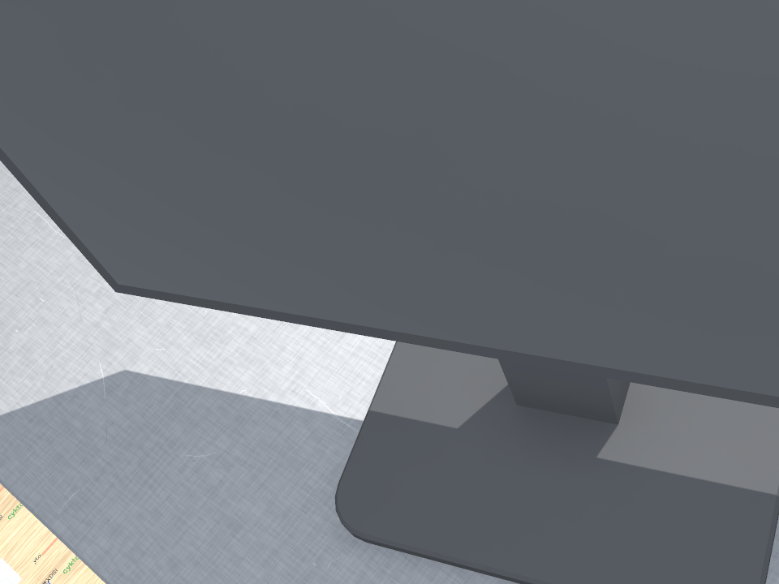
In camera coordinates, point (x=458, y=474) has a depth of 55.1 centimeters.
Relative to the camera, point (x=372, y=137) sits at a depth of 38.9 centimeters.
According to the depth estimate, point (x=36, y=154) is 49.6 centimeters from the camera.
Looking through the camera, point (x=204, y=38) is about 37.5 centimeters away.
